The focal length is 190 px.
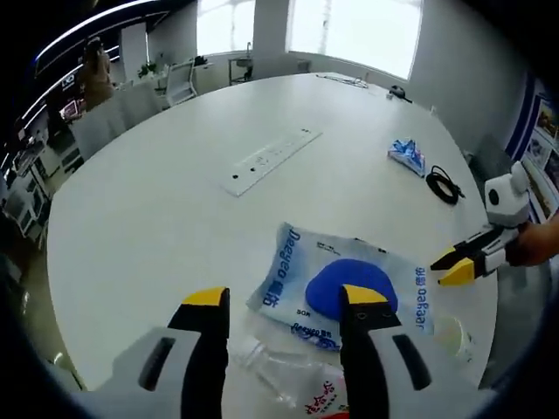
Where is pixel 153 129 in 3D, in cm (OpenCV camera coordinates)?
(-42.2, -25.1, 43.9)

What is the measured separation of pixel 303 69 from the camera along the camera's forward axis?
1976 mm

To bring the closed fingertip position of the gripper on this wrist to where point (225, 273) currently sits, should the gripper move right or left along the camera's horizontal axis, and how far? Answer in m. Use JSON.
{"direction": "left", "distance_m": 0.065}

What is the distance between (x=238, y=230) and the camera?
0.765 feet

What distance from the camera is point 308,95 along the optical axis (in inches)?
26.44

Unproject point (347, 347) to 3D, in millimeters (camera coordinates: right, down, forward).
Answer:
(31, 71, 69)

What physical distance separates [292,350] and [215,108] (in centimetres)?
65.5

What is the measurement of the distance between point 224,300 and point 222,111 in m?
0.576

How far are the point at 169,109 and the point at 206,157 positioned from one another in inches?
19.24

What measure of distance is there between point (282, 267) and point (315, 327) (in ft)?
0.240

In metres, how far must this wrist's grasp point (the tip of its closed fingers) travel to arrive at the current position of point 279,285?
0.059

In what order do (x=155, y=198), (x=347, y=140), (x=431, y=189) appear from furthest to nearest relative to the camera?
(x=347, y=140)
(x=431, y=189)
(x=155, y=198)

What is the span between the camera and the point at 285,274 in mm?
182

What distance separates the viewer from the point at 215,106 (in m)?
0.542

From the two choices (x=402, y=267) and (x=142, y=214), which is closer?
(x=402, y=267)

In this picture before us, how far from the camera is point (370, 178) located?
32.4 centimetres

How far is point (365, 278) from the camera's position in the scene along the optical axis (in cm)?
18.5

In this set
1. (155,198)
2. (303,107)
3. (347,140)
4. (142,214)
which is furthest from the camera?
(303,107)

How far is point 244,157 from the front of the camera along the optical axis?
338 millimetres

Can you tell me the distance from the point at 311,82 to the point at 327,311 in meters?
1.142

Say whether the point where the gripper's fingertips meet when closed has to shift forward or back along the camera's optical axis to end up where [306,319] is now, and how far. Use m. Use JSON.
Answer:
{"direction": "forward", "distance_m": 0.034}

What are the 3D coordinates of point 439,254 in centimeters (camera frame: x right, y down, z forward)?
(26.1, 7.8, 22.0)

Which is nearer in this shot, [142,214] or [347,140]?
[142,214]

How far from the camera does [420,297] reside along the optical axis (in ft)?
0.527

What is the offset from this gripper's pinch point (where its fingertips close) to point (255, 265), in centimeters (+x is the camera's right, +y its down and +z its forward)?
(-3.1, 1.7, 8.0)

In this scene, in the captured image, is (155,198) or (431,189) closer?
(155,198)

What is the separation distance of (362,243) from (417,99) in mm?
2401
